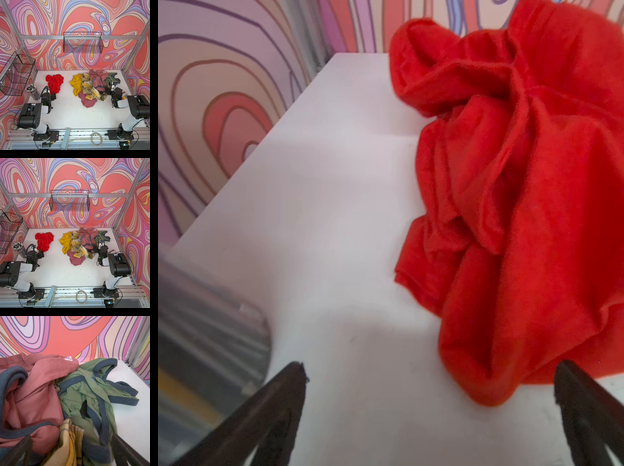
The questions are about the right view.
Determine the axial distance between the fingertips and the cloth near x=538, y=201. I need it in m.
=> 0.053 m.
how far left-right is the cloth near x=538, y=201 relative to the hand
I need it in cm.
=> 5.3 cm to the right.
